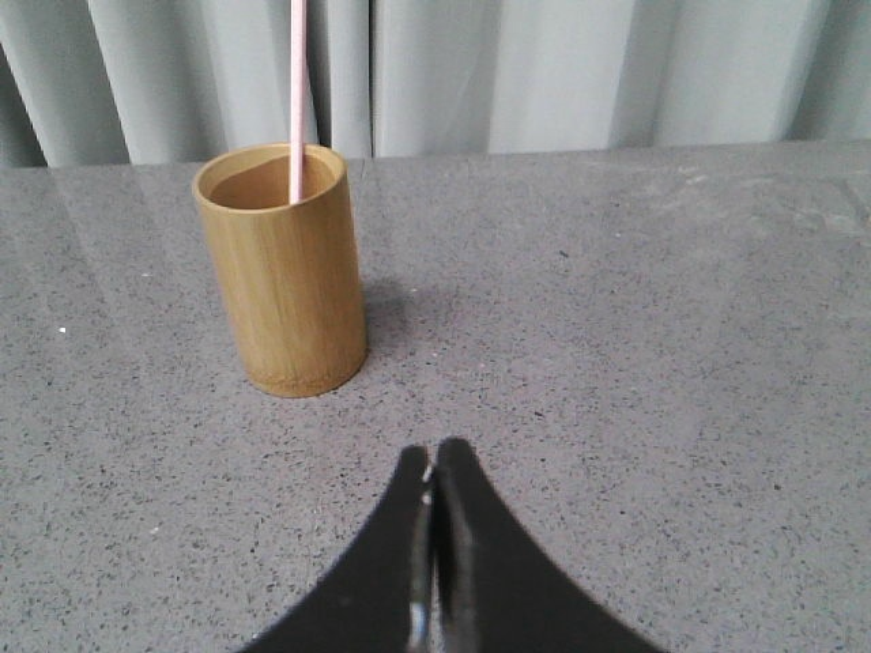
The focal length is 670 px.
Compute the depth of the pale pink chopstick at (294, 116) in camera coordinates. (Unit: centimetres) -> about 38.1 centimetres
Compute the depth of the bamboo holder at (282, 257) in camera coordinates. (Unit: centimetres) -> about 33.8 centimetres
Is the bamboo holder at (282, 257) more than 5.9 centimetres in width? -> yes
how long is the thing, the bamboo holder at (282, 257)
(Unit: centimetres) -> about 14.6 centimetres
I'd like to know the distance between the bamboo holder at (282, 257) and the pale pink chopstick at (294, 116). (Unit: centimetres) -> about 9.4 centimetres
